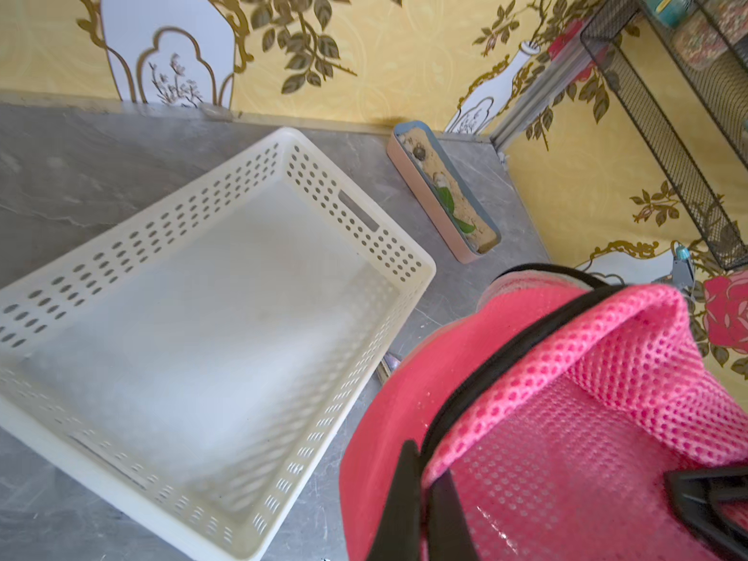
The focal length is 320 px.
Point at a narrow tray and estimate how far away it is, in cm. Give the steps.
Pixel: (471, 253)
Endpoints: (397, 124), (484, 254)
Span in the image = √((484 - 397)² + (254 - 124)²) = 156 px
Actual span ≈ 26.6 cm
Distance from the camera = focal length · actual span / span in the image = 320 · 26.6 / 156 = 54.6 cm
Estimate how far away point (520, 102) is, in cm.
75.8
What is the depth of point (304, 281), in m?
0.42
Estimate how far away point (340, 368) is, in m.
0.40
